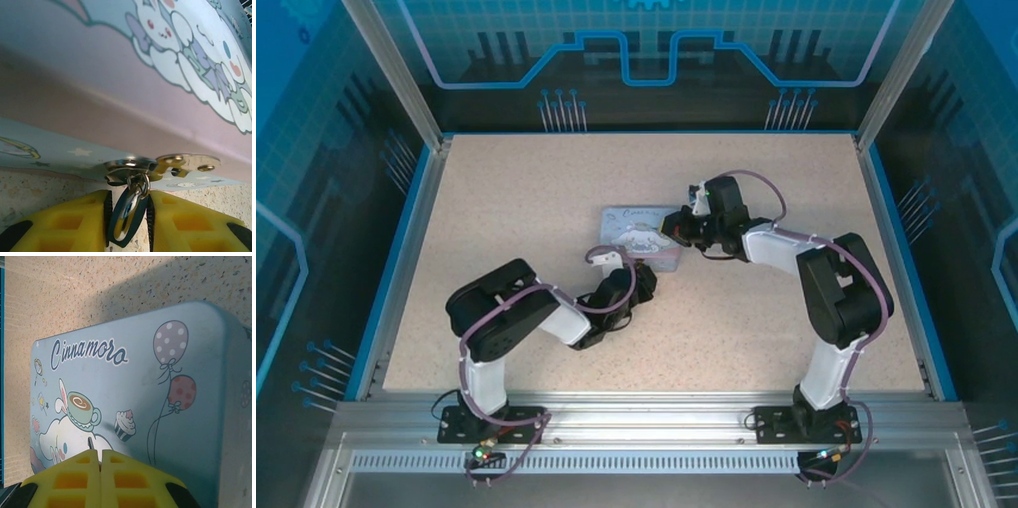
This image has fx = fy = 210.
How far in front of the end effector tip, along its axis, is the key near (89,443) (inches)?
0.9 inches
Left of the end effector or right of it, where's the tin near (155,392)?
right
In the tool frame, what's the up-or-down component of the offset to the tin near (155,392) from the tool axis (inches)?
1.2 inches up
